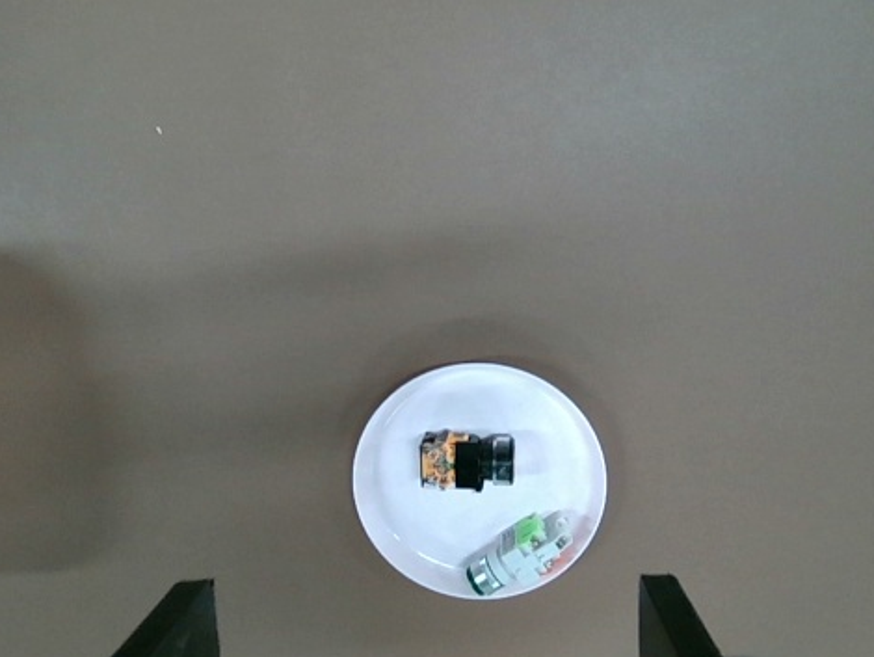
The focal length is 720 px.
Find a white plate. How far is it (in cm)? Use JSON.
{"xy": [426, 531], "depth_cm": 54.8}
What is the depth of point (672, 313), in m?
0.51
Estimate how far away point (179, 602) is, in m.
0.14
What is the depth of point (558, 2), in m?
0.47
